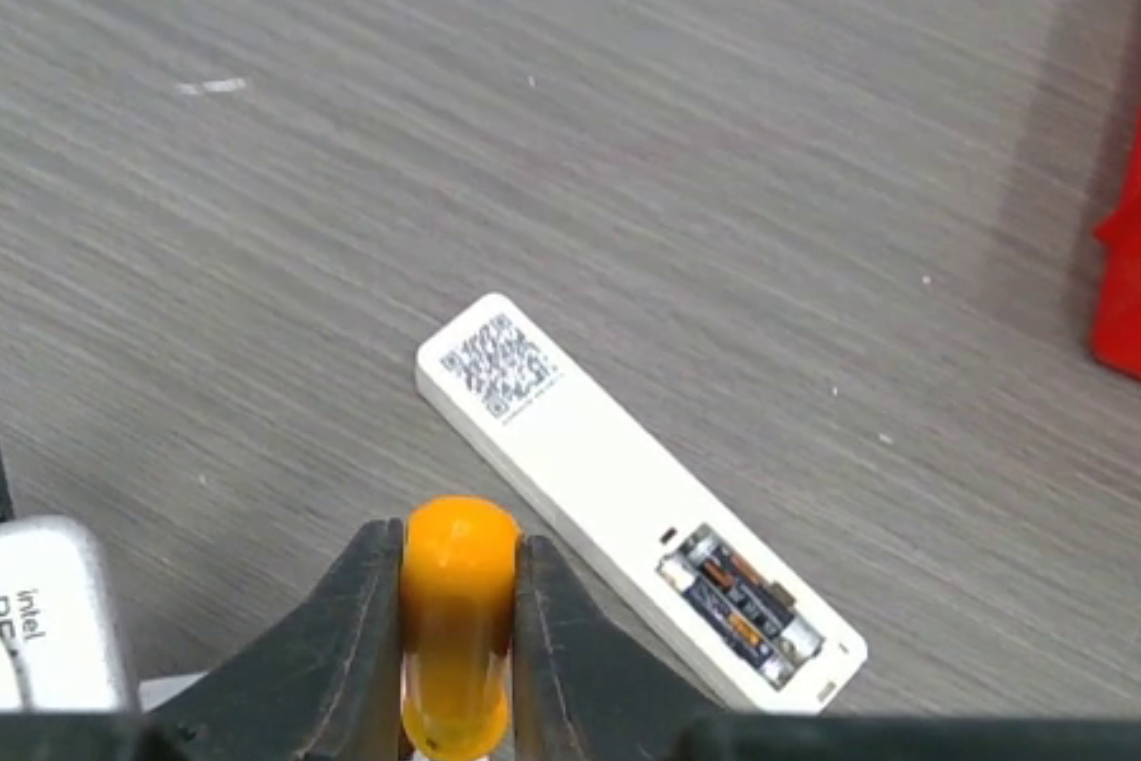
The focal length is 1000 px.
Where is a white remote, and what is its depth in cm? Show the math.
Location: (756, 635)
Opposite edges: (588, 561), (683, 466)
Size in the image = sqrt((683 - 588)^2 + (561 - 466)^2) = 134 px
Real size ≈ 3.8 cm
Depth = focal length * real size / size in the image = 1000 * 3.8 / 134 = 28.4 cm
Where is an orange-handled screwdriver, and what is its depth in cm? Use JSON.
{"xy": [457, 587], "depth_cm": 12.6}
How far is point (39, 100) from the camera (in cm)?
33.8
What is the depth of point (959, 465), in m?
0.31
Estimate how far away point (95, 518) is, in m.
0.28
